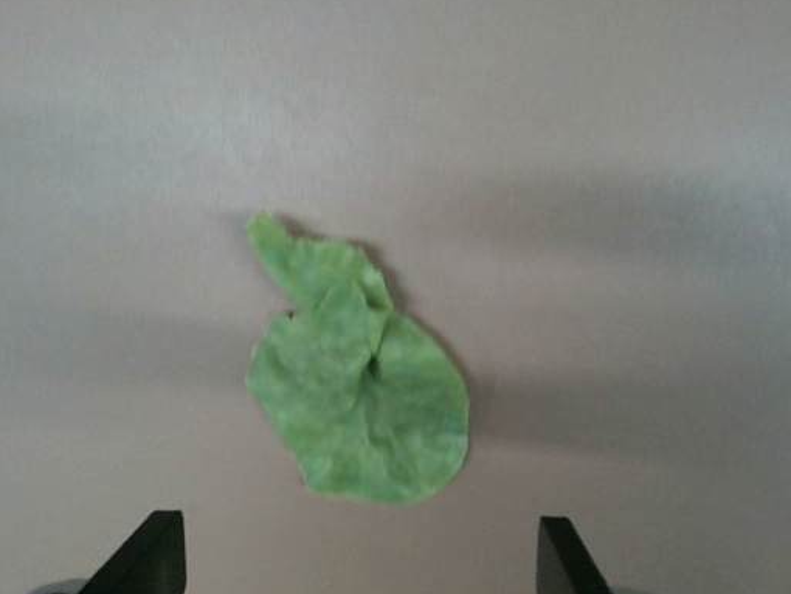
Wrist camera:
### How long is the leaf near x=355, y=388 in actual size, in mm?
157 millimetres

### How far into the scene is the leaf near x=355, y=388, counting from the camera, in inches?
11 inches

